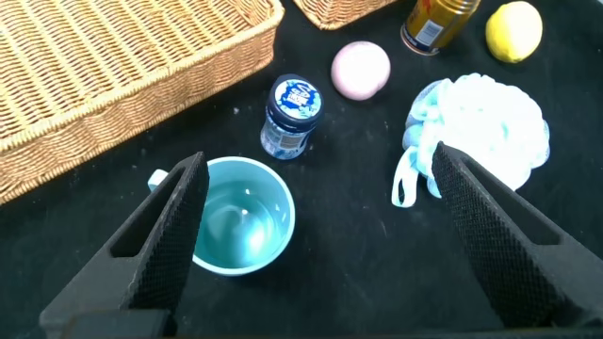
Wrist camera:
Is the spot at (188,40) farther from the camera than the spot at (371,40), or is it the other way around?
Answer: the spot at (371,40)
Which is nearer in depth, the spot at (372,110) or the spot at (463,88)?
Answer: the spot at (463,88)
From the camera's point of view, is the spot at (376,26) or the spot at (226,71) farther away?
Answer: the spot at (376,26)
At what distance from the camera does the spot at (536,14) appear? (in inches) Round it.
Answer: 17 inches
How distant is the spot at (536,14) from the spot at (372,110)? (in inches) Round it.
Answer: 11 inches
